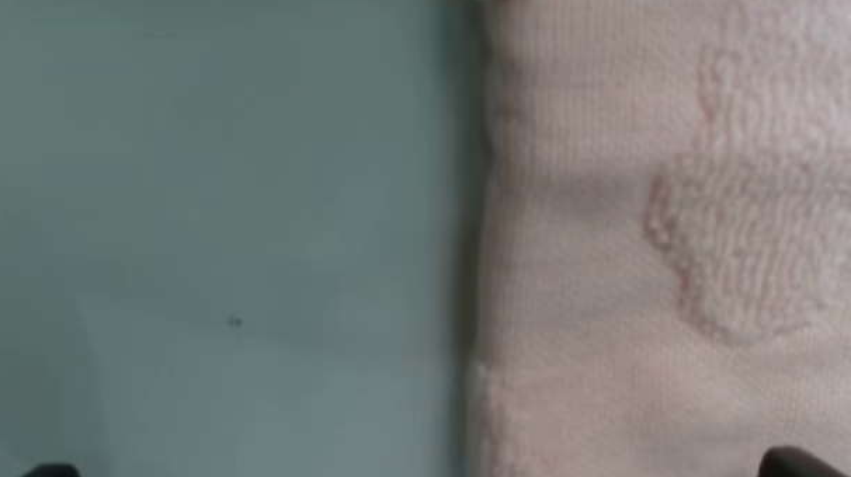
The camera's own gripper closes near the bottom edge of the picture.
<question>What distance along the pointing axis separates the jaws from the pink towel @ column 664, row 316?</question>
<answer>7 mm.</answer>
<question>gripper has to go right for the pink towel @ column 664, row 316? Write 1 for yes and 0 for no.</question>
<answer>1</answer>
